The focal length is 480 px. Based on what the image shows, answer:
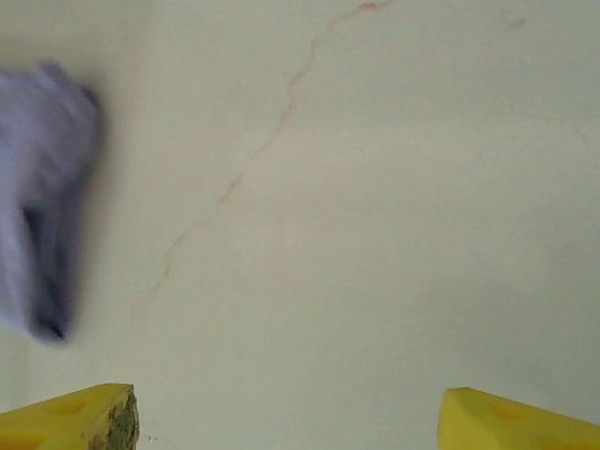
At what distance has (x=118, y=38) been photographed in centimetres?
27.0

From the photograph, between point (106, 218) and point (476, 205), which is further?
point (106, 218)

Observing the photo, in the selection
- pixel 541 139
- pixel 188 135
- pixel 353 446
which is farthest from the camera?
pixel 188 135

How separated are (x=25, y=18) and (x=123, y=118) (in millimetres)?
125

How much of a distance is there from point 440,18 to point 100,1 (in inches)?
7.96

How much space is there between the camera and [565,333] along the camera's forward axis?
0.163 meters

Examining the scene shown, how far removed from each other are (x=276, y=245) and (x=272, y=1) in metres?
0.113

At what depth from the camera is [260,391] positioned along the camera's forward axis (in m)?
0.219

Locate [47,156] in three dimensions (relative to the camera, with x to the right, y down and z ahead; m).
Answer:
(-0.144, -0.039, 0.265)

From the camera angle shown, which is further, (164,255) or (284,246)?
(164,255)

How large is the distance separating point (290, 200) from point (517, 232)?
93 mm

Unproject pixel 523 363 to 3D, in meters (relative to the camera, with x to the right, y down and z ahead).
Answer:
(0.079, 0.049, 0.168)

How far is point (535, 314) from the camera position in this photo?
16.7cm

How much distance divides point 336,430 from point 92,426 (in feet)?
0.480

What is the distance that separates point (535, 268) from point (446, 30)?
9.4 cm

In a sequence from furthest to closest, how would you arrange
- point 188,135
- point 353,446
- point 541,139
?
point 188,135
point 353,446
point 541,139

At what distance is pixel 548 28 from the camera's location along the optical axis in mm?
167

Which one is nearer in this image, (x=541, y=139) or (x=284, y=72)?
(x=541, y=139)

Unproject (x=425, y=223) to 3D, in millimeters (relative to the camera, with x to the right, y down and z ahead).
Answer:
(49, 0, 186)

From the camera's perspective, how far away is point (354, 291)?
19.8 centimetres

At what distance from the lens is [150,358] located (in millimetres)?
253

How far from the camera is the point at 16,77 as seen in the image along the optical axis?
28.4 centimetres

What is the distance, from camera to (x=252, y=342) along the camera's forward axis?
0.728ft
